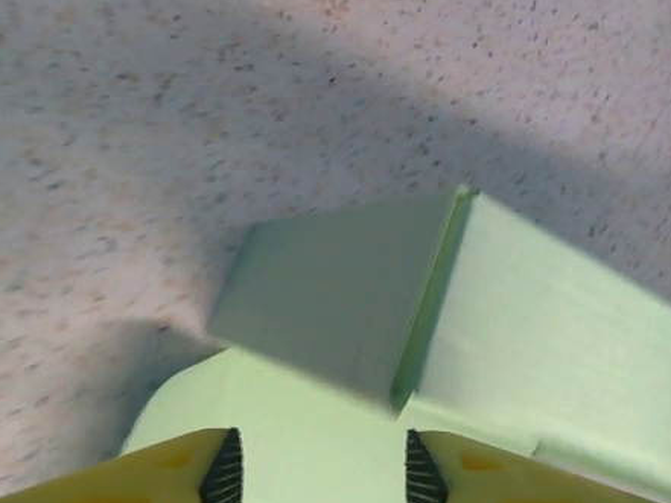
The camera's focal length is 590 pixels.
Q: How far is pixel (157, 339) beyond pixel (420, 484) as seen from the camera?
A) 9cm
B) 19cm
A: A
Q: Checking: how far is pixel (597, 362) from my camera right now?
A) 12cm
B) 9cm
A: A
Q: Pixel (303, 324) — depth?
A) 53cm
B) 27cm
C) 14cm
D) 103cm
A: C
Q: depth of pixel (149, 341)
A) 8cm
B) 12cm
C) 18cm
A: C
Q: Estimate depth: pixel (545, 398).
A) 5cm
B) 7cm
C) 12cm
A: C
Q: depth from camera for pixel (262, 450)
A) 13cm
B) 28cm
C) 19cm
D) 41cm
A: C
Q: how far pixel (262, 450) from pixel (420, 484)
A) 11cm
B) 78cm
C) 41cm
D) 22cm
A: A
